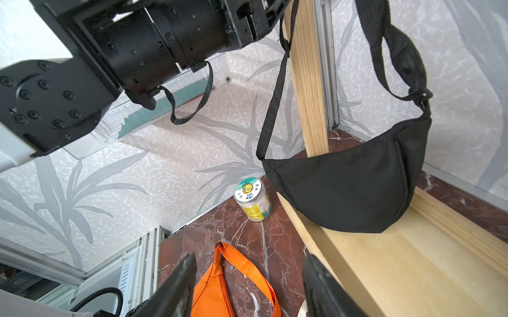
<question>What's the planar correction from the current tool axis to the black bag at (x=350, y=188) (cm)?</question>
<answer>The alignment correction needed for the black bag at (x=350, y=188) in gripper coordinates is 19.2 cm to the right and 11.0 cm down.</answer>
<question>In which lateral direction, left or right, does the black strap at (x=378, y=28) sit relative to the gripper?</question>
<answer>I'm going with right.</answer>
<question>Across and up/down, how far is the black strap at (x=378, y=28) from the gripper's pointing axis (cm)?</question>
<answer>Move the gripper 13.3 cm to the right and 11.9 cm up.</answer>
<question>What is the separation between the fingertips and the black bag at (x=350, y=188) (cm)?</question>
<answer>Approximately 31.1 cm.</answer>
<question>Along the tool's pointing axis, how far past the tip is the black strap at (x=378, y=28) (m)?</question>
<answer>It's 0.160 m.</answer>
